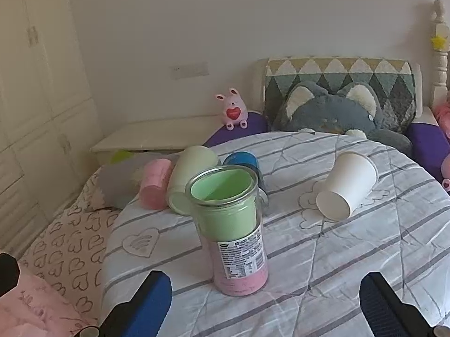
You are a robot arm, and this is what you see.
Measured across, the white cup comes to 60 mm.
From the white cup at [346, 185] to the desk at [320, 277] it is 130 mm.
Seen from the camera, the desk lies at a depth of 311 mm.
